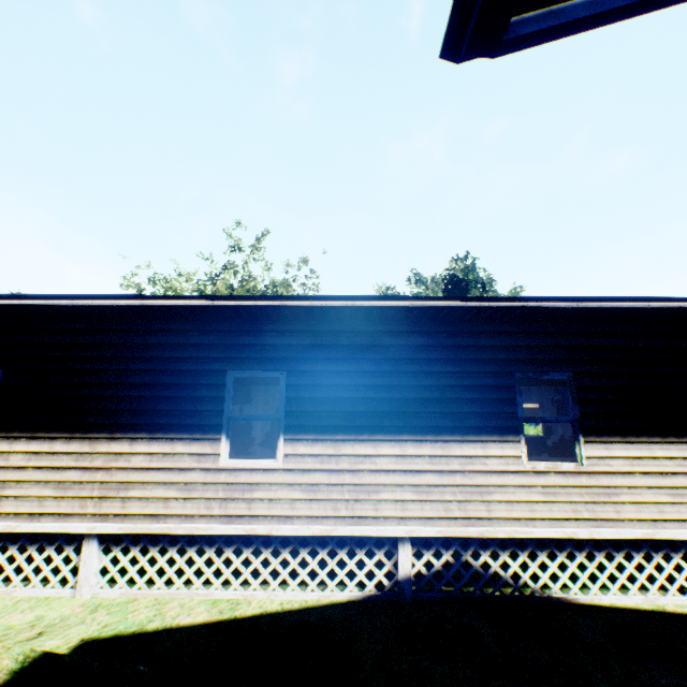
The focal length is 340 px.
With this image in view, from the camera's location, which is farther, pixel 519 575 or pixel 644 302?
pixel 519 575

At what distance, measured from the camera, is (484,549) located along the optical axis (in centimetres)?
551

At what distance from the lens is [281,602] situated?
5234 mm

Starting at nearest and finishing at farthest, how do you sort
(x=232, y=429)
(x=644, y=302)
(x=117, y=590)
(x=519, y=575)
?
(x=644, y=302)
(x=117, y=590)
(x=519, y=575)
(x=232, y=429)

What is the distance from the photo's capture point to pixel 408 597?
208 inches

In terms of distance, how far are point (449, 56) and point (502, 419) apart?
206 inches

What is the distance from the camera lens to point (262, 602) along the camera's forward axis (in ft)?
17.2

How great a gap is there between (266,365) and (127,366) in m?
2.47

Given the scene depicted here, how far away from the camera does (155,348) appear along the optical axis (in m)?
6.14

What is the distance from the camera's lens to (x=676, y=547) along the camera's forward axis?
216 inches

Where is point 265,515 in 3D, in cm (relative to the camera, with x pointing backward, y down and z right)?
(-554, 278, -126)

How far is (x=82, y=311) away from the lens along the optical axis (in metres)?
5.82

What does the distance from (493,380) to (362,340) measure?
2375 millimetres

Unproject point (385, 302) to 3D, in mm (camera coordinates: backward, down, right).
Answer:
(-4996, -601, 617)

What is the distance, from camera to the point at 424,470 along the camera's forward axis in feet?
18.6

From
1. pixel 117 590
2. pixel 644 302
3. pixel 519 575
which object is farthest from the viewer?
pixel 519 575

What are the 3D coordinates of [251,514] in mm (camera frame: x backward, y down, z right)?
(-5551, 2767, -1483)

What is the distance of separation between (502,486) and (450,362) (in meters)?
2.18

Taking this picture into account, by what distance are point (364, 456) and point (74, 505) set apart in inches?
189

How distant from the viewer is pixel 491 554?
23.5 feet

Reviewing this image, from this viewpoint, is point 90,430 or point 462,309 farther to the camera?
point 90,430

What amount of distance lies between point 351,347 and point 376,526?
2.94 m

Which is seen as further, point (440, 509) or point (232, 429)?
point (232, 429)
